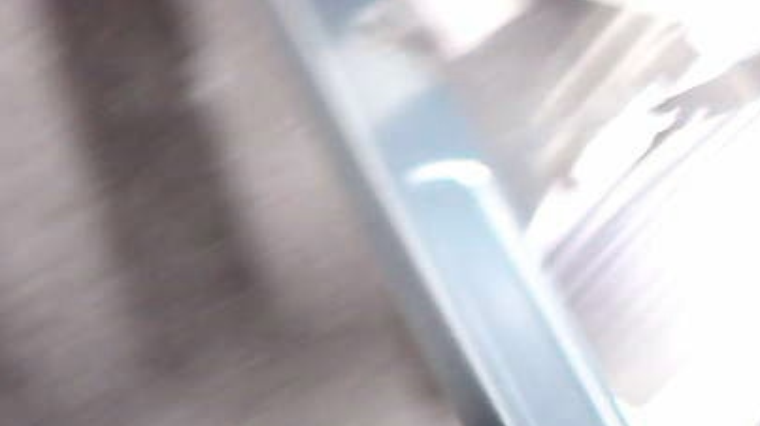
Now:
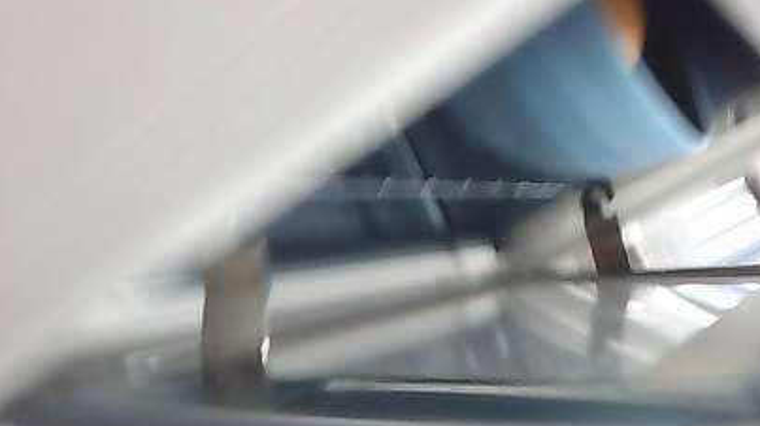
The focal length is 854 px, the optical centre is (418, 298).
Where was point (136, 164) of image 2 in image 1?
out of view
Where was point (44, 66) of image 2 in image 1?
out of view
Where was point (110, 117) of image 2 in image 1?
out of view
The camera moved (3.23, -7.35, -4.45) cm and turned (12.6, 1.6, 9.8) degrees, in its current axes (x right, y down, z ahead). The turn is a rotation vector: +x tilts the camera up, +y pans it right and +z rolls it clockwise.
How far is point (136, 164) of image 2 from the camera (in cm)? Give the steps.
In image 1: out of view, so can't triangulate
Depth by eye ≈ 11.7 cm
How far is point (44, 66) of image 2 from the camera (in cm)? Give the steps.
In image 1: out of view, so can't triangulate
Depth by eye ≈ 11.9 cm
